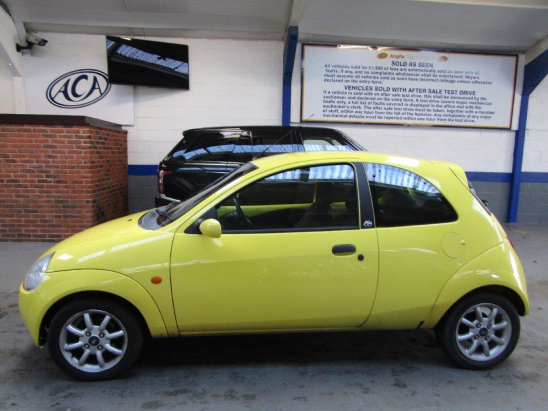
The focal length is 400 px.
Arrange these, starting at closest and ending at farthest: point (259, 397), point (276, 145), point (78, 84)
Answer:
point (259, 397)
point (276, 145)
point (78, 84)

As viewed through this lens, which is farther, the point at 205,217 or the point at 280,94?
the point at 280,94

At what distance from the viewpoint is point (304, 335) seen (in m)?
3.75

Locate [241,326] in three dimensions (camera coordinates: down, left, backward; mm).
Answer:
(900, 242, -2980)

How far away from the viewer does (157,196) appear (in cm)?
639

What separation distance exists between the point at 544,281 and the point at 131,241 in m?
5.34

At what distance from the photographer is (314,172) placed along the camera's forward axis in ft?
10.2

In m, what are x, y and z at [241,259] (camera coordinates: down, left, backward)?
(0.38, 0.23, -2.87)

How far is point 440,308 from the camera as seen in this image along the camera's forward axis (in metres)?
3.07

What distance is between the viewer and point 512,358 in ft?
11.1

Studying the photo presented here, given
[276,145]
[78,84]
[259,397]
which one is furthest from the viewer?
[78,84]

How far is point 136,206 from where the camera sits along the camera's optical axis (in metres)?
8.98

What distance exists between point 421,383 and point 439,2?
7311 millimetres

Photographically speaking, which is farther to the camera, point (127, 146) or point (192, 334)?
point (127, 146)

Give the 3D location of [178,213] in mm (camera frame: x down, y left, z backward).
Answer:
(61, 746, -3150)

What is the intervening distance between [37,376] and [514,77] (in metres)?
10.4

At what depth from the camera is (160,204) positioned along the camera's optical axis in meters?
6.29

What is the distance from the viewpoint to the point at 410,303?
3.04 m

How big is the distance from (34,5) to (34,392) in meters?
7.86

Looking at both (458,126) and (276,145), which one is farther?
(458,126)

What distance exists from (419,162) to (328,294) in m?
1.29

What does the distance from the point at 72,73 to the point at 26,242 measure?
12.3ft

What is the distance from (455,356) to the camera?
3127mm
